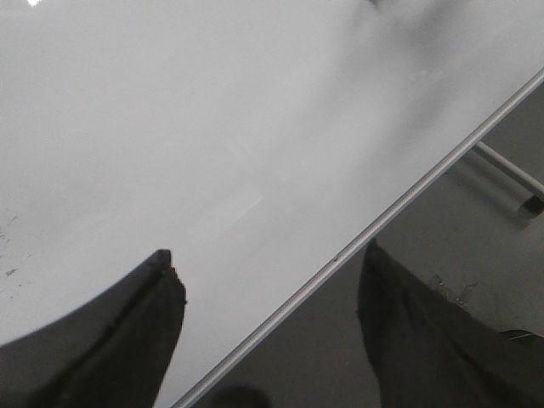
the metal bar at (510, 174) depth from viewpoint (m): 1.25
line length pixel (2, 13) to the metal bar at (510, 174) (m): 1.32
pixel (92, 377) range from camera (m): 0.07
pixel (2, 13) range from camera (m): 0.25
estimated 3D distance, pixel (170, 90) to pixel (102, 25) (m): 0.06
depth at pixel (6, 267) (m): 0.30
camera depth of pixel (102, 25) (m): 0.28
